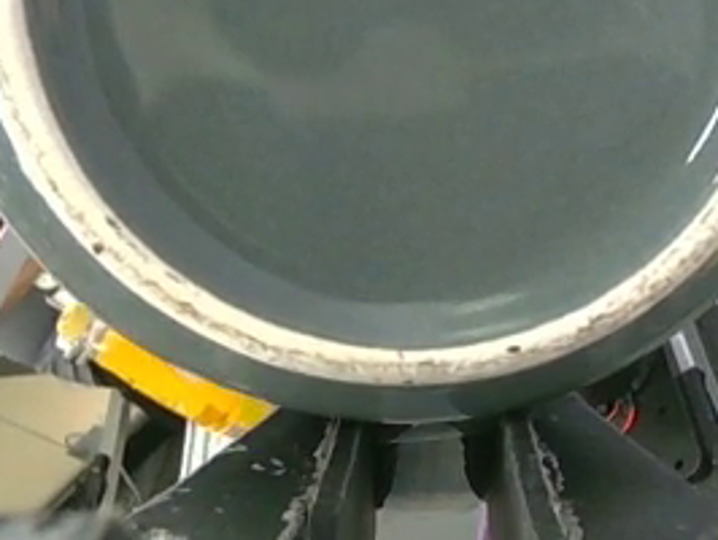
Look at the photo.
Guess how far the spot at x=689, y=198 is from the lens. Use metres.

Estimated at 0.096 m.

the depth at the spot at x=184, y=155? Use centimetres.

It's roughly 10.2 cm from the lens.

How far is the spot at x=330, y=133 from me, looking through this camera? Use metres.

Close to 0.101 m.

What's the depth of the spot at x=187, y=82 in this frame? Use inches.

Somewhere near 3.9 in.

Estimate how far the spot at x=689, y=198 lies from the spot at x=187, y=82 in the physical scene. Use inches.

approx 1.9 in

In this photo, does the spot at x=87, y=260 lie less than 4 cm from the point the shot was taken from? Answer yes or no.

No.

